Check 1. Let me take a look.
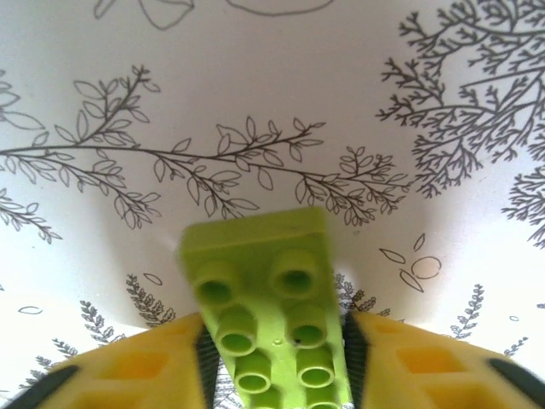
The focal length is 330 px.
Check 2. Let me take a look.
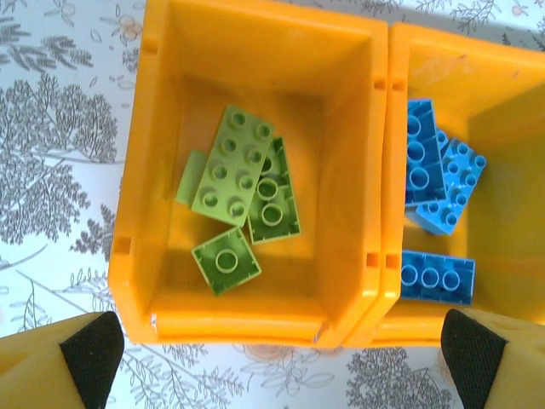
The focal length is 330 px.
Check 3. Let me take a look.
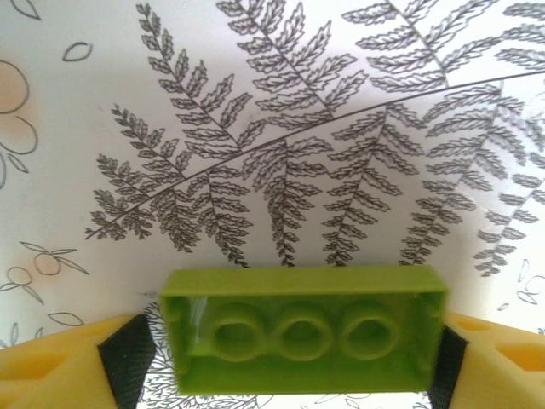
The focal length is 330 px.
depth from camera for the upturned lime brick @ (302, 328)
Around 8.4 centimeters.

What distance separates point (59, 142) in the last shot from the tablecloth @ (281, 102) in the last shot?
Around 5.1 centimeters.

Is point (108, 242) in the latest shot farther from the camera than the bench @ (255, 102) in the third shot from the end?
Yep.

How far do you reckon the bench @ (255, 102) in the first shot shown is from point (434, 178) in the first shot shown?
Around 4.0 centimeters.

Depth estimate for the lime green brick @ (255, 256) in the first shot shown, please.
Around 6.9 centimeters.

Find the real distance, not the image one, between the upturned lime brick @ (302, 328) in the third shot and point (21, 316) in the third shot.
Around 7.8 centimeters.

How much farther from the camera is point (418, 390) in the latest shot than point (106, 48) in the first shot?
2.7 centimeters.

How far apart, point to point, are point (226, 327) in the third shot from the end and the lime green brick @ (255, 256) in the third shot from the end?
Around 1.9 centimeters.

